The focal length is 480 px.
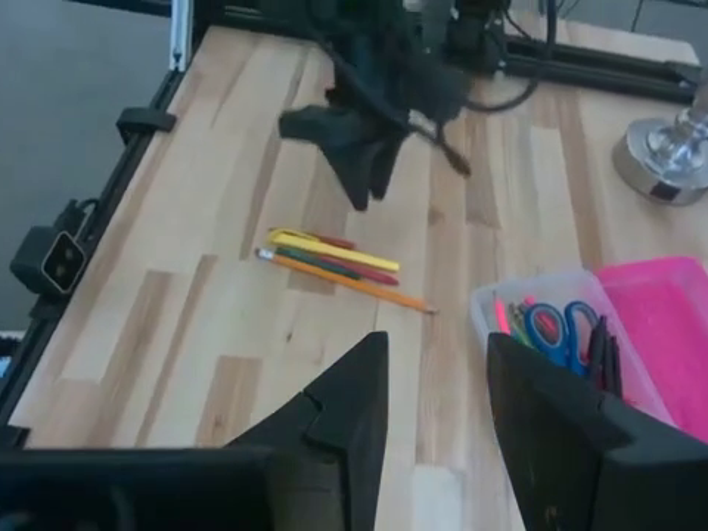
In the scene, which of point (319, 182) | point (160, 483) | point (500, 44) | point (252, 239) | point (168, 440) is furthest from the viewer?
point (500, 44)

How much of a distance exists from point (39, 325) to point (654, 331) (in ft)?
1.90

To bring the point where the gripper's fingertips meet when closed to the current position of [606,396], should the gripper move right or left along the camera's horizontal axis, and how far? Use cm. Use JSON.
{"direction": "right", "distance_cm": 1.9}

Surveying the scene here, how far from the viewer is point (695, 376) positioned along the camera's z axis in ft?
1.44

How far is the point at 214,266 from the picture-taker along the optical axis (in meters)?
0.48

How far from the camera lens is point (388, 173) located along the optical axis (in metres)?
0.45

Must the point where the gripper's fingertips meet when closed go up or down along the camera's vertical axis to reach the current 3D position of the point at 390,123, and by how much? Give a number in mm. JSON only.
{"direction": "up", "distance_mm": 139}

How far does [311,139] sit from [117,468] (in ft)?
1.07

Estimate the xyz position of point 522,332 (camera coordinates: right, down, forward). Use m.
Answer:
(0.160, 0.064, 0.442)

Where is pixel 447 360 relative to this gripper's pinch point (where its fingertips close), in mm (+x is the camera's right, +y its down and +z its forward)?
(68, 69, 331)

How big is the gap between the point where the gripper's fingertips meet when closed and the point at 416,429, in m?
0.32

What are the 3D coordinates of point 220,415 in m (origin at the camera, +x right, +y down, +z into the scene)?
(-0.108, 0.123, 0.402)

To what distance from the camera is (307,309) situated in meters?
0.46

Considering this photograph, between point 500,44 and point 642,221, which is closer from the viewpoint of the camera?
point 642,221

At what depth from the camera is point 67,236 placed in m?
0.43

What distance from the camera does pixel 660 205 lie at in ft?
1.86

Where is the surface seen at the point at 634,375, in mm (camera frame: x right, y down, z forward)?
(253, 99, 409)

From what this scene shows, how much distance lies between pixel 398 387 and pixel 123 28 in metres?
2.23

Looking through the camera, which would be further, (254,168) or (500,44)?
(500,44)

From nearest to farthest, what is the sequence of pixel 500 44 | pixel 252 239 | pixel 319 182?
pixel 252 239 → pixel 319 182 → pixel 500 44

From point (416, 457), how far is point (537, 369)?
1.115 ft

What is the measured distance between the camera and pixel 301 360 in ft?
1.42

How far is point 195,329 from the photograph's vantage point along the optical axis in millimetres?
441

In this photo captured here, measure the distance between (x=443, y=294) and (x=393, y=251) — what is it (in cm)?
7.0

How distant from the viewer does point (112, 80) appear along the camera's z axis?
1.91 meters

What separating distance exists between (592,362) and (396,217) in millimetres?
246

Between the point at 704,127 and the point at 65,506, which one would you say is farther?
the point at 704,127
